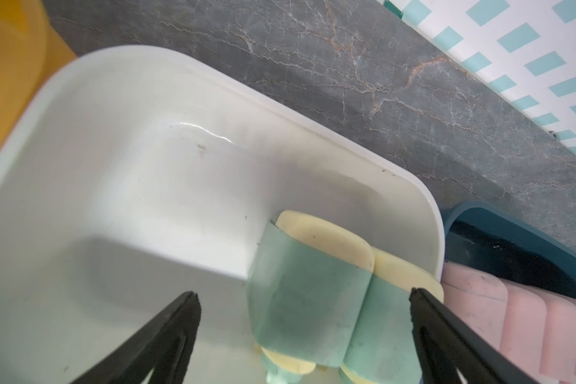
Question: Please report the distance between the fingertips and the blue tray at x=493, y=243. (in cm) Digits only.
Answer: 29.9

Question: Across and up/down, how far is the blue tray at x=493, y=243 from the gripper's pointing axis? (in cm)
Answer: right: 24.0, down: 9.4

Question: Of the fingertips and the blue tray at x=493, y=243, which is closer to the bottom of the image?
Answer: the fingertips

